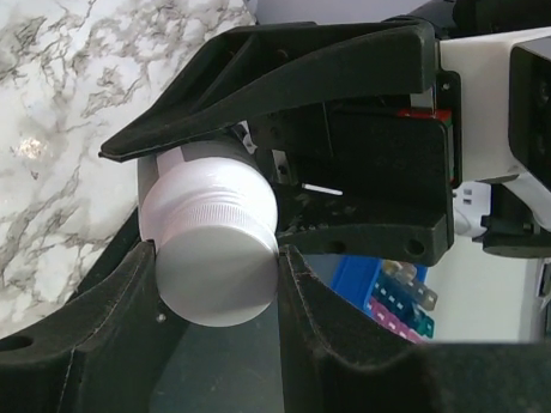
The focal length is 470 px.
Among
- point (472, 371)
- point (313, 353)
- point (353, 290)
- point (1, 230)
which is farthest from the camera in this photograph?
point (353, 290)

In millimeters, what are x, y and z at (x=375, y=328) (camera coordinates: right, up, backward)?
(17, -21, -82)

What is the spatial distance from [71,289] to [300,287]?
16.46 inches

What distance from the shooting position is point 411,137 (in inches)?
7.25

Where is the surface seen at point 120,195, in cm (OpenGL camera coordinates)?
(-17.1, 1.2, -50.5)

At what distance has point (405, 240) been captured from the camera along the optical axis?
0.636 ft

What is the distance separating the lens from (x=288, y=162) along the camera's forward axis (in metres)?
0.235

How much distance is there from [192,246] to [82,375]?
71 millimetres

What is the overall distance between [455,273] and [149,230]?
2602 millimetres

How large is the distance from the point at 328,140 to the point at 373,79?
5.0cm

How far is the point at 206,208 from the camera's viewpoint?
0.461 ft

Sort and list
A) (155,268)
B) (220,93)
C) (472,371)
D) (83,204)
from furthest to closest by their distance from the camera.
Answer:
1. (83,204)
2. (220,93)
3. (155,268)
4. (472,371)

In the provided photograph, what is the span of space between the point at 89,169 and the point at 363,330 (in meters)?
0.450

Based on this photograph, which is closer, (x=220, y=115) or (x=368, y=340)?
(x=368, y=340)

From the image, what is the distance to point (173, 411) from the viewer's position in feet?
1.856

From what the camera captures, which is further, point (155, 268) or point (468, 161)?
point (468, 161)

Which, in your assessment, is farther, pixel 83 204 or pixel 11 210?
pixel 83 204

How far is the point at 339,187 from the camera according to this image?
219 millimetres

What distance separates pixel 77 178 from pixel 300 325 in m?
0.433

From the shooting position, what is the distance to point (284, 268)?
118mm

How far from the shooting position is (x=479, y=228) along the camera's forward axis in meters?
0.497

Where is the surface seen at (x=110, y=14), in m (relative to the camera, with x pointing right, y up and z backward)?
(-0.180, 0.210, -0.493)

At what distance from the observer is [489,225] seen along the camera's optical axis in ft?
1.628
